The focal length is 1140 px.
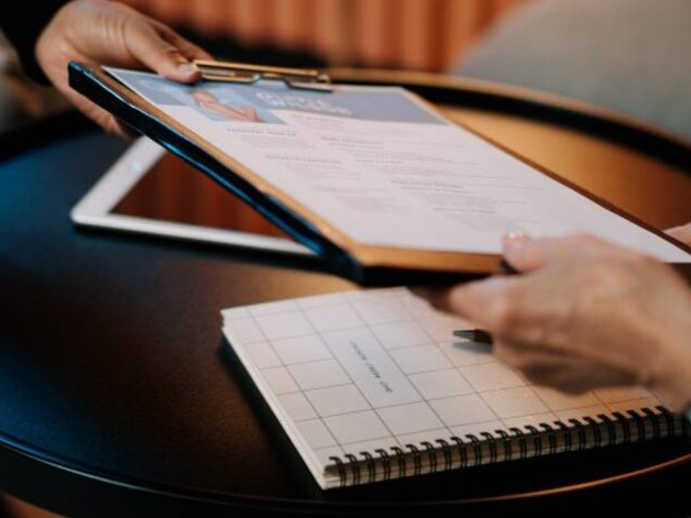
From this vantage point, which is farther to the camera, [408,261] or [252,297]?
[252,297]

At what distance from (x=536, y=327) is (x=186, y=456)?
0.21 m

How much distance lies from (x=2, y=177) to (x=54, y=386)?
1.16 feet

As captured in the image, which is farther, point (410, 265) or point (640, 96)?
point (640, 96)

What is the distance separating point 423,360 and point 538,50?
0.89 metres

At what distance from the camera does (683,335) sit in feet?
1.76

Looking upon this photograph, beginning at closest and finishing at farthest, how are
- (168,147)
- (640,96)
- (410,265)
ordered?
(410,265)
(168,147)
(640,96)

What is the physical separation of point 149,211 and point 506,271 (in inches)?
16.9

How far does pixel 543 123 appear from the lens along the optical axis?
1.11 metres

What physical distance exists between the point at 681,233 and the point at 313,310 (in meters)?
0.25

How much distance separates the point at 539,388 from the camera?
661mm

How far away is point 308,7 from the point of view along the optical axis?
2.47m

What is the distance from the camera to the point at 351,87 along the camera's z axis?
2.72ft

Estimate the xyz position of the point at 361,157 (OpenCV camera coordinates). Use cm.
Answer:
(1, -6, 65)

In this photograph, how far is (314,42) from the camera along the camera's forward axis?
2.50 metres

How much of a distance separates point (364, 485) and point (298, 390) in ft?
0.26

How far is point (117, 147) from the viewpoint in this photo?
3.48 feet

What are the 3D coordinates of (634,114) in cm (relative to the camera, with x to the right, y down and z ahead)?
(35, -17, 135)

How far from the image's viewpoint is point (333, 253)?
20.7 inches

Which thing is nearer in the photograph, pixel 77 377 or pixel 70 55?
pixel 77 377

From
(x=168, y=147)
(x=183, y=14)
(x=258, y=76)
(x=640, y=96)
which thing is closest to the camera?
(x=168, y=147)

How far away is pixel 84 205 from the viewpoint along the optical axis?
0.91 meters

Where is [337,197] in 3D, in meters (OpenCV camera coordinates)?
(0.00, -0.03, 0.57)
